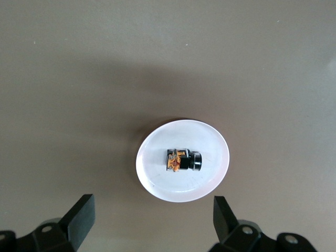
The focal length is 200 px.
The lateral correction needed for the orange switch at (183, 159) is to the right.
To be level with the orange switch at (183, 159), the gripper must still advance 21.6 centimeters.
